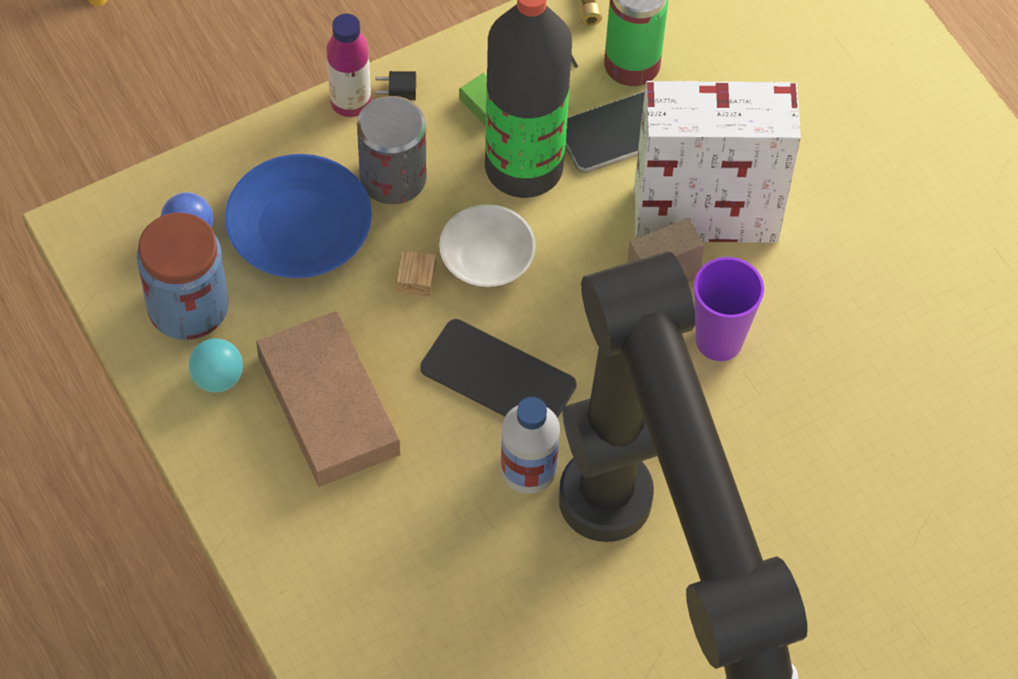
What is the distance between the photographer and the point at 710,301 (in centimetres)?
272.2

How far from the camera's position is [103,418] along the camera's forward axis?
345.1cm

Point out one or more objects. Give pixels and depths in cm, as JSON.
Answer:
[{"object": "ball", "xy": [215, 365], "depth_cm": 266.0}, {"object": "bowl", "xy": [487, 245], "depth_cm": 279.6}]

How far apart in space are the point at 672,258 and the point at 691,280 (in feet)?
1.752

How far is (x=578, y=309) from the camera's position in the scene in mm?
2763

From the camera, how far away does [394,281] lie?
2776 millimetres

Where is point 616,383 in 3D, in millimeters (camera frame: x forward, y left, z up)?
(2355, -99, -41)

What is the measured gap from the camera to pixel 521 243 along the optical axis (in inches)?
109.81

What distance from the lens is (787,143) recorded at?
263.9 centimetres

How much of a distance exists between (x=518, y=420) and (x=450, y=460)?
13.7 cm

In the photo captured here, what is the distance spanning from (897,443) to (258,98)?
135.8cm

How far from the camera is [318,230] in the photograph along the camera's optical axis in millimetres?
2801

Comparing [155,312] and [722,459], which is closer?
[722,459]

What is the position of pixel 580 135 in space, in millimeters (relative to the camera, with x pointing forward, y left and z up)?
(2864, -80, 228)

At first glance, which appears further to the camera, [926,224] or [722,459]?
[926,224]

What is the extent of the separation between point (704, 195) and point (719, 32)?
30.1cm

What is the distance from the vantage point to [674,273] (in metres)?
2.239

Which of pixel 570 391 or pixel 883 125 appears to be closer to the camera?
pixel 570 391
